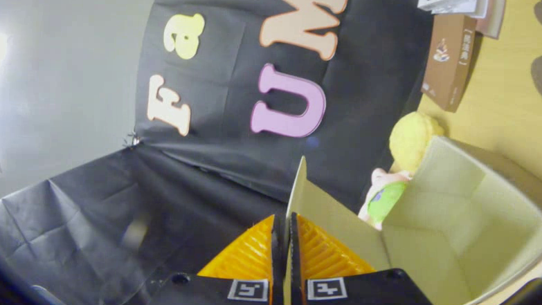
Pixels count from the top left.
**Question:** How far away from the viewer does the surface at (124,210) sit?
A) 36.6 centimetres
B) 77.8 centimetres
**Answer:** B) 77.8 centimetres

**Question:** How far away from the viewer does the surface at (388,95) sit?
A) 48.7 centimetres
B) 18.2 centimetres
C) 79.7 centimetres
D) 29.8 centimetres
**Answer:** C) 79.7 centimetres

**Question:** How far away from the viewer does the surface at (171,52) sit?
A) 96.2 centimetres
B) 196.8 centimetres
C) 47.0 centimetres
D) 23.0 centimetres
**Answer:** A) 96.2 centimetres

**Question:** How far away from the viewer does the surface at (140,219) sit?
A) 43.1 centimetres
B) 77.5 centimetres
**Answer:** B) 77.5 centimetres

